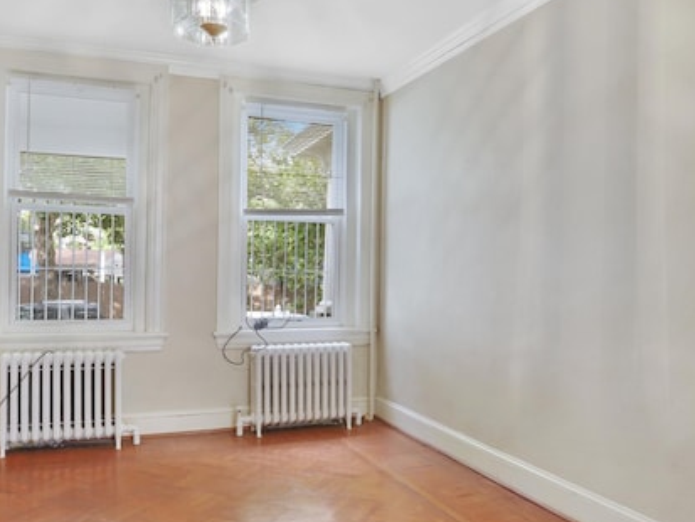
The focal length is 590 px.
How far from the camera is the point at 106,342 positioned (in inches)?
159

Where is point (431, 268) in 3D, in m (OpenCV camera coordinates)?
(0.57, 0.06, 4.11)

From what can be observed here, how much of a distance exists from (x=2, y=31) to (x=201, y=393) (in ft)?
9.03

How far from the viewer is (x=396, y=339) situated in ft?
15.0

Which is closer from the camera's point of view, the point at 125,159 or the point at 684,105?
the point at 684,105

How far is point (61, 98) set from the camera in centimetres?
412

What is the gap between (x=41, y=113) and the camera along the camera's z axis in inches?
159

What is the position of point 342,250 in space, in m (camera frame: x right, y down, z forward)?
(-0.05, -0.08, 4.82)

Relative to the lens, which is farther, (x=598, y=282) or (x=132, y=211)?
(x=132, y=211)

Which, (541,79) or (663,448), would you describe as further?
(541,79)

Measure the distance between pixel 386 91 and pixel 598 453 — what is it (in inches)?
123

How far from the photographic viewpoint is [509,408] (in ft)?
10.9

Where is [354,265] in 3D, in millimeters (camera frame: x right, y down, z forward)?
(48, 38, 4815)

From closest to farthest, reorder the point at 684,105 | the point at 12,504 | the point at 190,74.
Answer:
the point at 684,105, the point at 12,504, the point at 190,74

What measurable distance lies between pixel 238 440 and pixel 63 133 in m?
2.47

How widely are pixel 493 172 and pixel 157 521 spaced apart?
259 cm

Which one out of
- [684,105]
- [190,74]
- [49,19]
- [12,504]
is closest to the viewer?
[684,105]

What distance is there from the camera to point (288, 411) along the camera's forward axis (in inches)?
172

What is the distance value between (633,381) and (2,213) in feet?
12.6

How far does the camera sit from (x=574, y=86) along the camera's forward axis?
2.96 metres

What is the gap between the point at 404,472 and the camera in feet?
11.6

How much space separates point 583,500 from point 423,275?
1.84 meters

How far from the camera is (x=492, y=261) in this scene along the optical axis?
11.5ft
